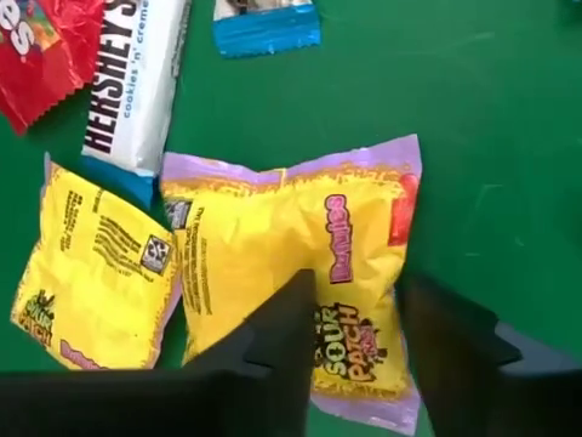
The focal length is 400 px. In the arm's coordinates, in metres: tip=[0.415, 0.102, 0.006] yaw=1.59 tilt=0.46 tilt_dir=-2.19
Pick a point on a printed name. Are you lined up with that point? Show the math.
Printed name: at (338, 328)
Where the gripper would land: (365, 286)
Error right in the image ≈ -0.004 m
Error up in the image ≈ -0.009 m
Image right, in the arm's axes = (cos(yaw), sin(yaw)) = (cos(1.59), sin(1.59)) = (-0.019, 1.000)
Image up, in the arm's axes = (-sin(yaw), cos(yaw)) = (-1.000, -0.019)
Move = error right × image right + error up × image up = -0.004 × (-0.019, 1.000) + (-0.009) × (-1.000, -0.019) = (0.009, -0.004) m
New position = tip + move = (0.415, 0.102) + (0.009, -0.004) = (0.424, 0.098) m
Length of the move = √(0.009² + (-0.004)²) = 0.010 m
Lined up (within 0.02 m)? 0.010 < 0.02, so yes
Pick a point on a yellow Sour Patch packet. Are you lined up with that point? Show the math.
Yellow Sour Patch packet: at (284, 231)
Where the gripper would land: (365, 286)
Error right in the image ≈ -0.018 m
Error up in the image ≈ 0.016 m
Image right, in the arm's axes = (cos(yaw), sin(yaw)) = (cos(1.59), sin(1.59)) = (-0.019, 1.000)
Image up, in the arm's axes = (-sin(yaw), cos(yaw)) = (-1.000, -0.019)
Move = error right × image right + error up × image up = -0.018 × (-0.019, 1.000) + 0.016 × (-1.000, -0.019) = (-0.016, -0.018) m
New position = tip + move = (0.415, 0.102) + (-0.016, -0.018) = (0.399, 0.084) m
Length of the move = √((-0.016)² + (-0.018)²) = 0.024 m
Lined up (within 0.02 m)? 0.024 ≥ 0.02, so no
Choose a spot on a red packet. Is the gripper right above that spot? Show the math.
Red packet: at (22, 49)
Where the gripper would land: (365, 286)
Error right in the image ≈ -0.128 m
Error up in the image ≈ 0.077 m
Image right, in the arm's axes = (cos(yaw), sin(yaw)) = (cos(1.59), sin(1.59)) = (-0.019, 1.000)
Image up, in the arm's axes = (-sin(yaw), cos(yaw)) = (-1.000, -0.019)
Move = error right × image right + error up × image up = -0.128 × (-0.019, 1.000) + 0.077 × (-1.000, -0.019) = (-0.075, -0.129) m
New position = tip + move = (0.415, 0.102) + (-0.075, -0.129) = (0.340, -0.027) m
Length of the move = √((-0.075)² + (-0.129)²) = 0.149 m
Lined up (within 0.02 m)? 0.149 ≥ 0.02, so no
